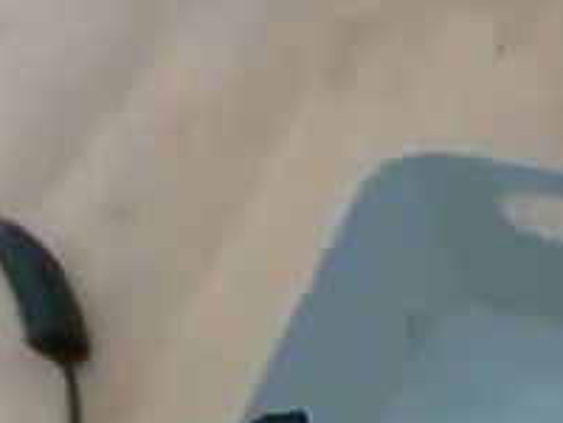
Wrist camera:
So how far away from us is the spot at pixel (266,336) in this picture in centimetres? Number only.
35.8
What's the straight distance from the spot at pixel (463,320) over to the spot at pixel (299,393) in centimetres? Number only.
9.0
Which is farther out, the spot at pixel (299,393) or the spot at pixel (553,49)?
spot at pixel (553,49)
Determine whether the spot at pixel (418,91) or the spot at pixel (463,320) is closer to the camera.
spot at pixel (463,320)
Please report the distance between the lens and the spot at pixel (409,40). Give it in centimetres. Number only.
44.3
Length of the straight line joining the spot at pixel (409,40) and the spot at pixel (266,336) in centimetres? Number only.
17.0
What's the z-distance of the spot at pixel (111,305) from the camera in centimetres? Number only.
39.1
